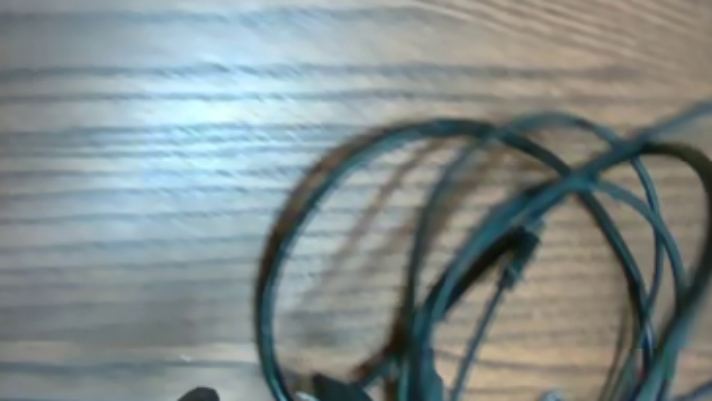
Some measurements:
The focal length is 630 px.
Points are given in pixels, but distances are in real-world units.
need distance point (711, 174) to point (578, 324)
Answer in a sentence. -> The direct distance between point (711, 174) and point (578, 324) works out to 4.0 inches.
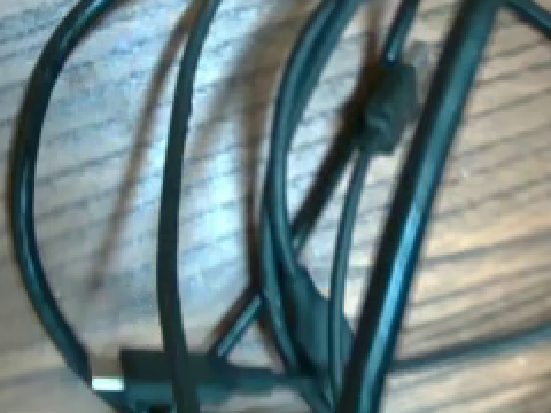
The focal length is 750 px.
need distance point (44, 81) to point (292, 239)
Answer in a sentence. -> The direct distance between point (44, 81) and point (292, 239) works out to 2.6 inches.
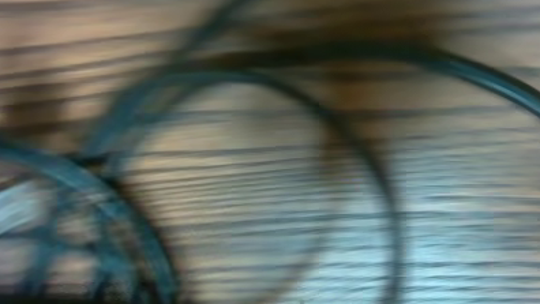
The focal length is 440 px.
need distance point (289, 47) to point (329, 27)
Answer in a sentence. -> The direct distance between point (289, 47) and point (329, 27) works out to 0.4 inches.
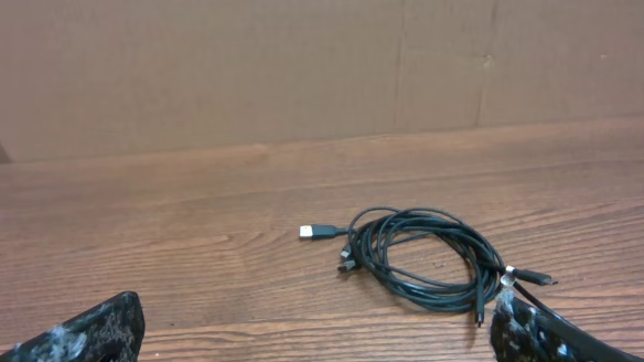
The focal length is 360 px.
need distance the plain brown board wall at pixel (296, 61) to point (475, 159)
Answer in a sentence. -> The direct distance between the plain brown board wall at pixel (296, 61) and point (475, 159) works out to 12.1 inches.
